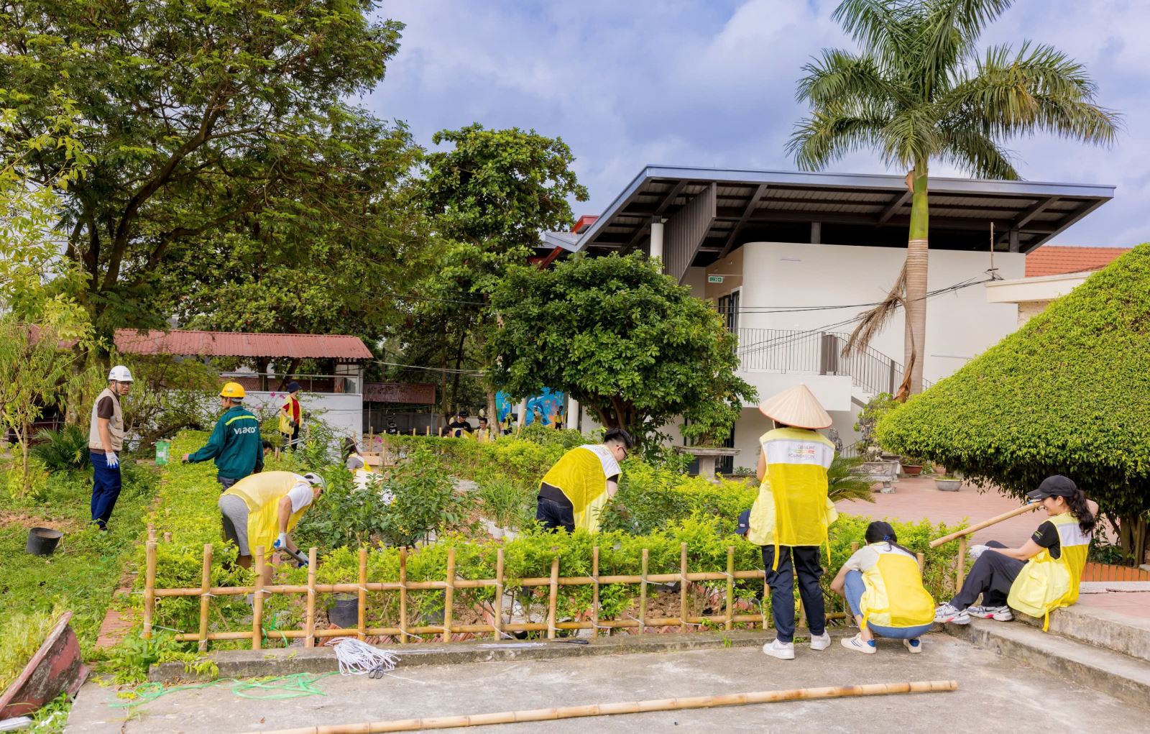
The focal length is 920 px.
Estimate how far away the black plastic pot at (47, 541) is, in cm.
818.0
